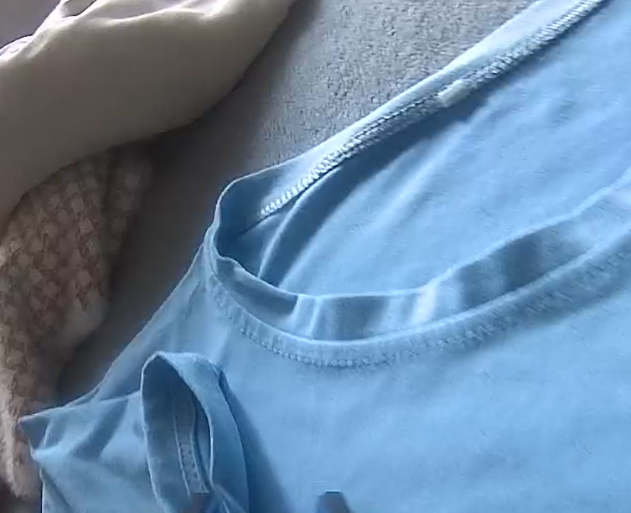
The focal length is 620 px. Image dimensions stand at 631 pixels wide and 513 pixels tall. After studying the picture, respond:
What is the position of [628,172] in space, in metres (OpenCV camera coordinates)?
(0.079, -0.024, 0.146)

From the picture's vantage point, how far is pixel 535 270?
15.0cm

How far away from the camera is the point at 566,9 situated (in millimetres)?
180

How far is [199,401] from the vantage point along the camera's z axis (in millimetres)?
191

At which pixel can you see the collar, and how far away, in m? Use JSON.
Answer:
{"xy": [566, 280], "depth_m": 0.144}

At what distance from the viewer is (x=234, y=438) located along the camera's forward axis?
0.19 metres

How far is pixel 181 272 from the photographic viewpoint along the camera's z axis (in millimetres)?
280

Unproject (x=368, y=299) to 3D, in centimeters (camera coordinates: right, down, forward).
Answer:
(1.5, 1.2, 18.2)

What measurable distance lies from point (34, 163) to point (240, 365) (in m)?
0.19

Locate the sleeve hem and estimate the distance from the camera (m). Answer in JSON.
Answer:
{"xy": [223, 455], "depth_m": 0.182}

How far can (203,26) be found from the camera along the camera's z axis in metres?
0.30

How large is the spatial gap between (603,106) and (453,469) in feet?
0.35

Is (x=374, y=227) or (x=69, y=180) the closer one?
(x=374, y=227)

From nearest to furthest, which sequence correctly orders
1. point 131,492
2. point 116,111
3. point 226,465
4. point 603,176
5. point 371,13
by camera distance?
point 603,176 < point 226,465 < point 131,492 < point 371,13 < point 116,111

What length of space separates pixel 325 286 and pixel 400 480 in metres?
0.07

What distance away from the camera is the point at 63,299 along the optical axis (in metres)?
0.33

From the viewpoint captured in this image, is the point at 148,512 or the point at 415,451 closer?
the point at 415,451

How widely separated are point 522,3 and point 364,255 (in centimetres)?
10.7

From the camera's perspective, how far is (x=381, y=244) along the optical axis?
19.4cm
